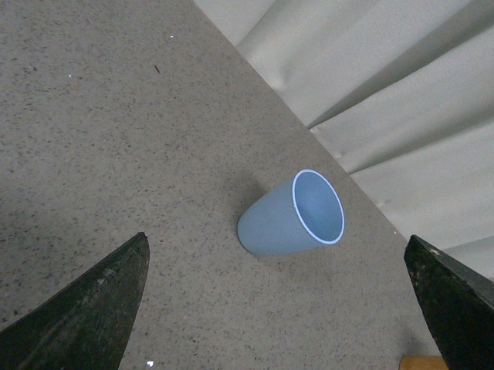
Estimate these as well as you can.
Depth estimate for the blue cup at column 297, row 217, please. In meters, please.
0.28
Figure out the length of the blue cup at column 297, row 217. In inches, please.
5
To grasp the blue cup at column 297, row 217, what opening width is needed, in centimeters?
7
